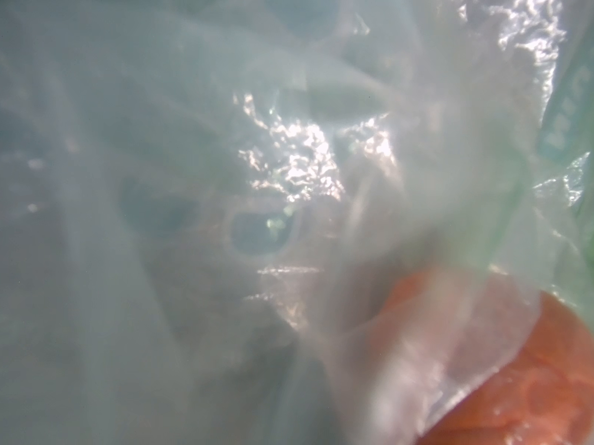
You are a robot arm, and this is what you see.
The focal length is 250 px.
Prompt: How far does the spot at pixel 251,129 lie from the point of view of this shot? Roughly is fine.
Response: That's 0.06 metres.

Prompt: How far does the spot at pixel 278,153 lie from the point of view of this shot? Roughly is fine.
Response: That's 0.06 metres.

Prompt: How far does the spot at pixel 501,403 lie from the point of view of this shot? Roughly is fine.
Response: That's 0.06 metres.

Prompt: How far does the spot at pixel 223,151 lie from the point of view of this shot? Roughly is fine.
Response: That's 0.06 metres.

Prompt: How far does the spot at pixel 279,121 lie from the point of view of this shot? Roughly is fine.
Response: That's 0.06 metres.

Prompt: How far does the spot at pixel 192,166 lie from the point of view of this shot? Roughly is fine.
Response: That's 0.06 metres.

